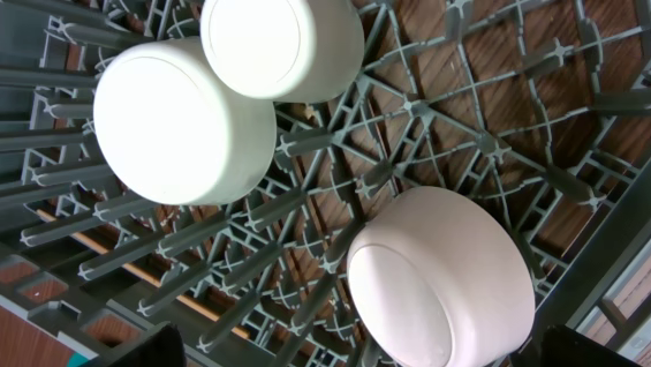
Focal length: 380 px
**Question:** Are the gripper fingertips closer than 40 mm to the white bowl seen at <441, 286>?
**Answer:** No

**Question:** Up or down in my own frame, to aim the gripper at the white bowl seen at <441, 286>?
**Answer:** Down

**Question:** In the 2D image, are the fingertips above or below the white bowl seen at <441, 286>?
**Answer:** Below

